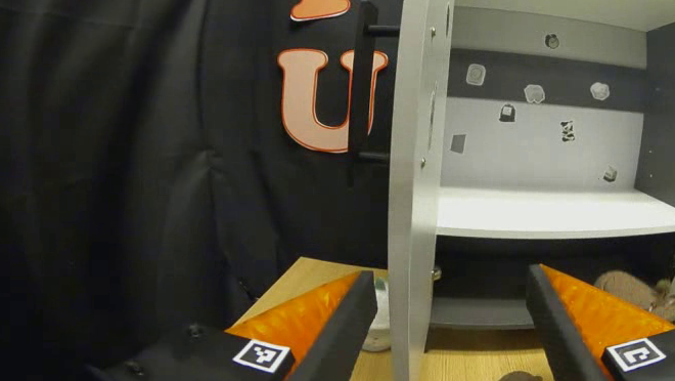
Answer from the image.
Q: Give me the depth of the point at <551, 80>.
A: Roughly 54.1 cm.
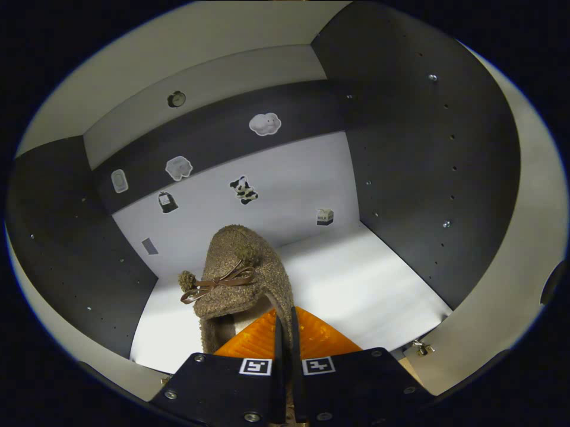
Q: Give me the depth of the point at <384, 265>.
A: Roughly 26.5 cm.
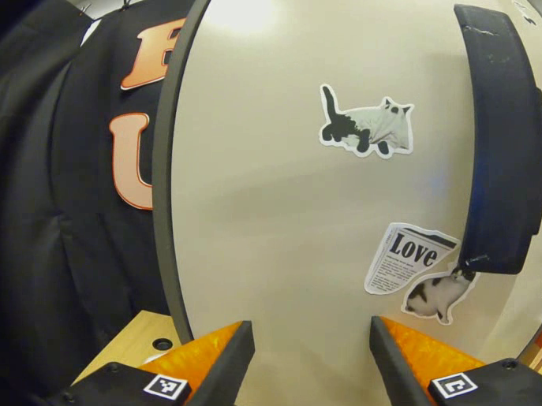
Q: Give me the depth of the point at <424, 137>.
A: Roughly 11.7 cm.
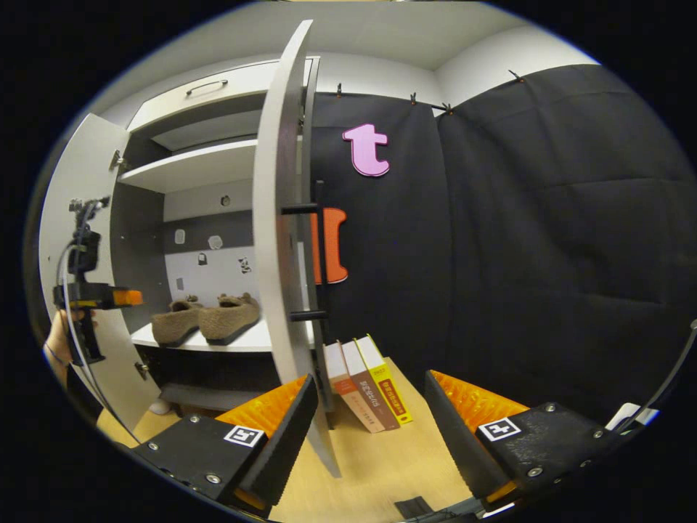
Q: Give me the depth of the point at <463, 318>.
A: Roughly 85.6 cm.
